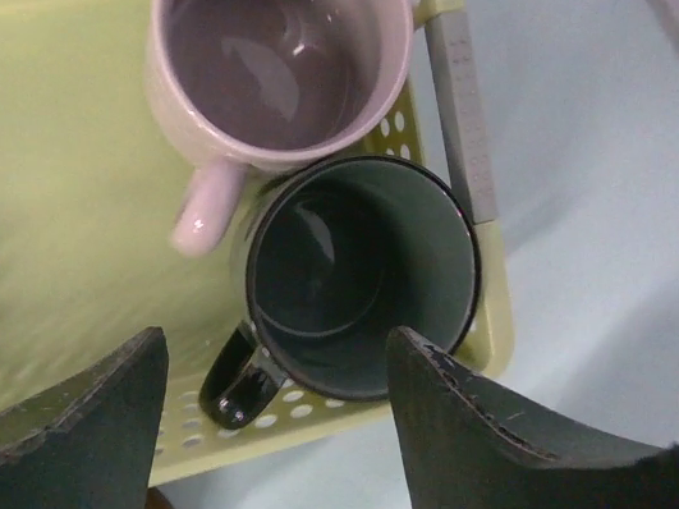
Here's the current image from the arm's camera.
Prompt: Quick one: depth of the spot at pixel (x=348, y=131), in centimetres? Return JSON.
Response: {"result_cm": 20}

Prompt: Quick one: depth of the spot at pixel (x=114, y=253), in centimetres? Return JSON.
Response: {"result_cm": 26}

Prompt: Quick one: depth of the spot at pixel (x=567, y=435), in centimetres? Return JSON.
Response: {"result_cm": 8}

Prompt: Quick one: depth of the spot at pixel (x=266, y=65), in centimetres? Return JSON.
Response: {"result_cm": 26}

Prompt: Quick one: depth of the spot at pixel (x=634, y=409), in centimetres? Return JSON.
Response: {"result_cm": 35}

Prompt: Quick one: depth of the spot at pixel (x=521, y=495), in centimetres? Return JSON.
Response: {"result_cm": 7}

